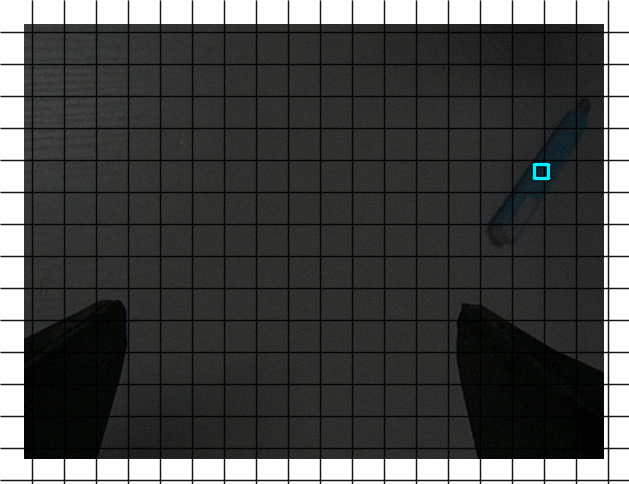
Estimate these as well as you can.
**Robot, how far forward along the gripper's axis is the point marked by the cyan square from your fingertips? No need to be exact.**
20 centimetres

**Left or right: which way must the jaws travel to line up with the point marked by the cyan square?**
Right

